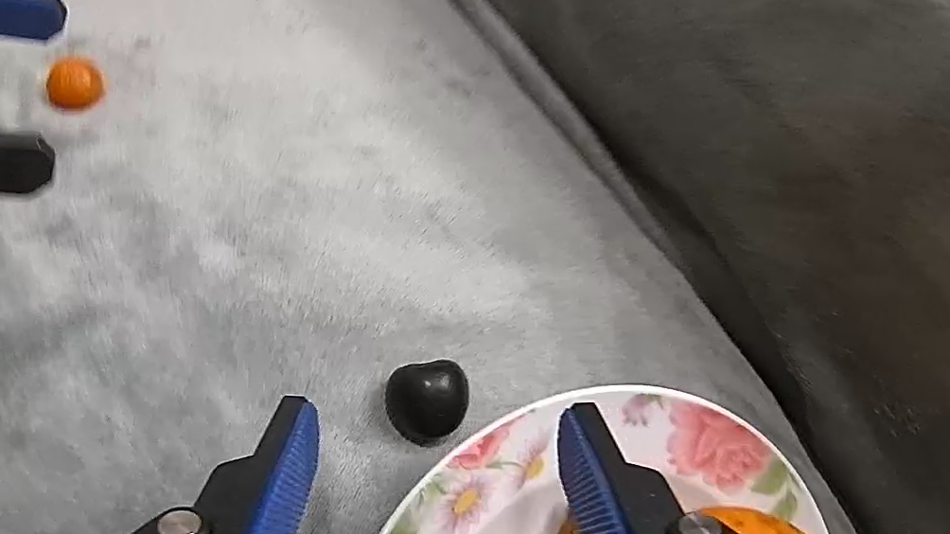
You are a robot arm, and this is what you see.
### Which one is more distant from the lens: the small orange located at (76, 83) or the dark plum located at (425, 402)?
small orange

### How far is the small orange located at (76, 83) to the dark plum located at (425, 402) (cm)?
20.6

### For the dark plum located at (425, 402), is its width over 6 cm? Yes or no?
No

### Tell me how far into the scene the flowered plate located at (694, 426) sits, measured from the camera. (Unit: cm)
18.0

